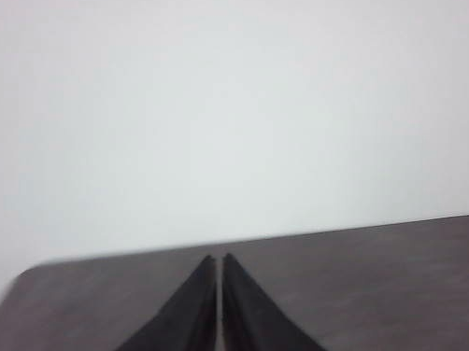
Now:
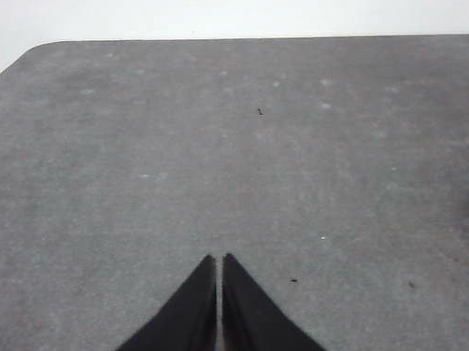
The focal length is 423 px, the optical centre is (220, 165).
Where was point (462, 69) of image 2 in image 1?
[398, 271]
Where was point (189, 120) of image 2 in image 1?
out of view
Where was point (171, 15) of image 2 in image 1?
[145, 233]
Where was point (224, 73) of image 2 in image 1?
hidden
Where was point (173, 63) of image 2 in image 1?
[148, 285]
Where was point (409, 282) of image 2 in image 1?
out of view
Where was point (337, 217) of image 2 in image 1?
out of view
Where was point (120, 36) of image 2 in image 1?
[100, 255]
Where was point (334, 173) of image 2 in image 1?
out of view
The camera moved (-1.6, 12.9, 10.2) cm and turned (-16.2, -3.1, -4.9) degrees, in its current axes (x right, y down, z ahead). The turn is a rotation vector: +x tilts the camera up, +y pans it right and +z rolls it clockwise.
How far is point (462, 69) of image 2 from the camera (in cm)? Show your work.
Match in image 1: (398, 271)
Lens distortion: small
Corrected for the turn = (398, 271) rotated by (16.2, 3.1, 4.9) degrees = (414, 166)
Parallax in y = 166 - 69 = 97 px
Pixels from centre = 166 - 165 = 1 px
Depth = (focal length * move down - pixels from centre * move ahead) / parallax = (423 * 12.9 - 1 * 10.2) / 97 = (5456.7 - 10.2) / 97 = 5446.5 / 97 = 56.1 cm
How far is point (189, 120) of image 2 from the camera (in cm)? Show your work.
Match in image 1: out of view, so can't triangulate
Depth by eye ≈ 45.4 cm
